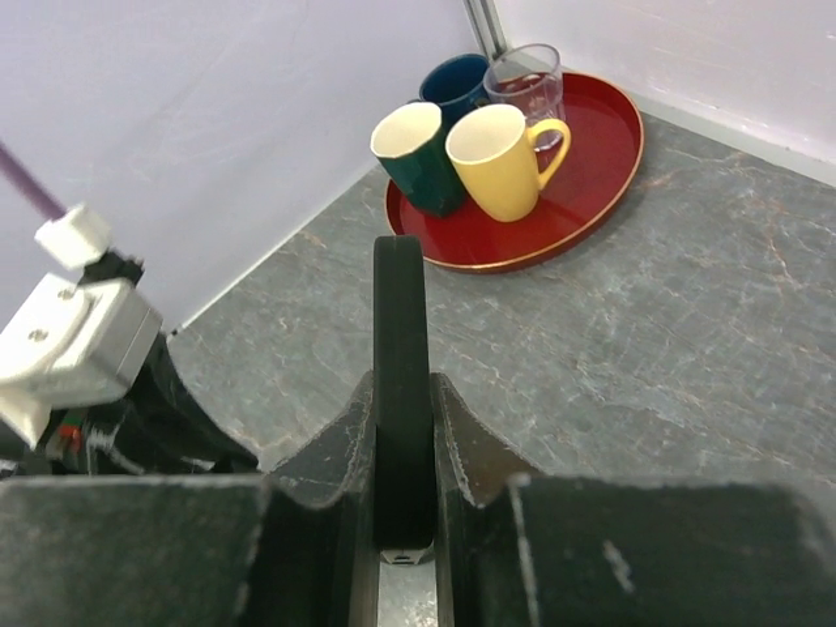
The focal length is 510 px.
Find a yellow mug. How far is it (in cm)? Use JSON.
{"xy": [489, 146], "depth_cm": 49.5}
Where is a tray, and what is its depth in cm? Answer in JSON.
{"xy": [465, 242], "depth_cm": 57.4}
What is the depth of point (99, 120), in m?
0.59
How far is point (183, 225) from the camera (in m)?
0.72
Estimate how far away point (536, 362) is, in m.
0.47
